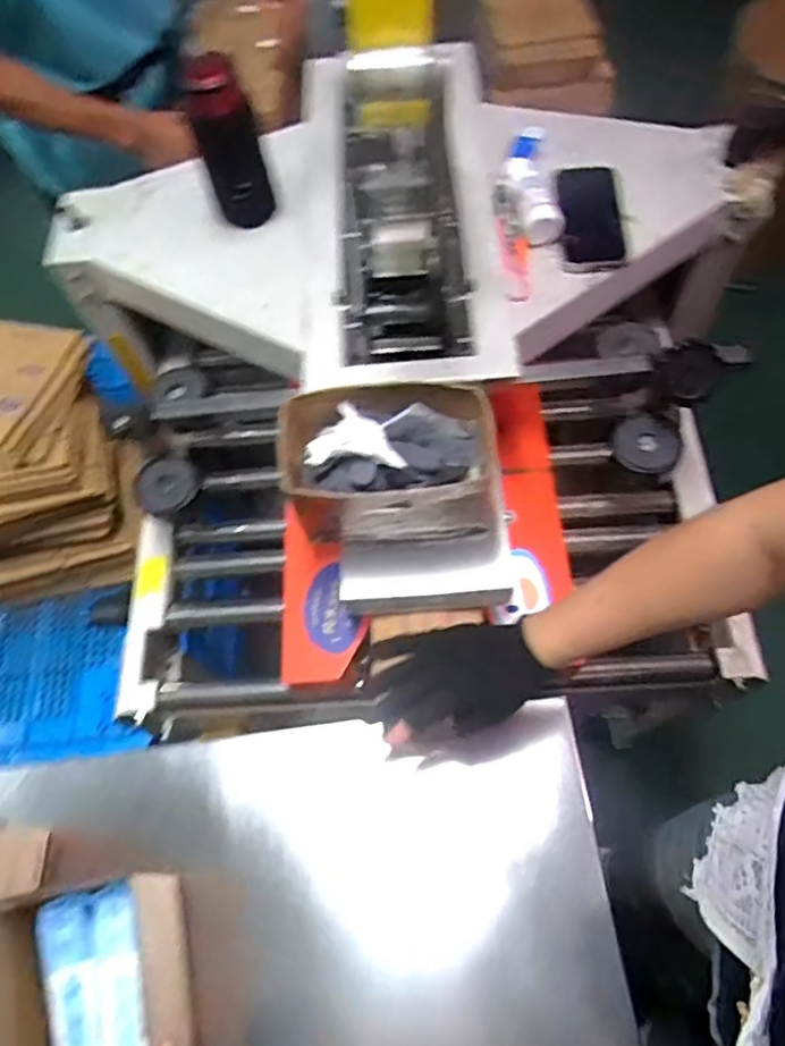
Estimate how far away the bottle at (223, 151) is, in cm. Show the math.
Edges: (200, 54), (255, 229)
Real size: about 20.9 cm
Size in pixels = sqrt((255 - 200)^2 + (229 - 54)^2) = 183 px
Focal length: about 700 px
Distance from the camera = focal length * real size / size in pixels = 700 * 20.9 / 183 = 79.9 cm
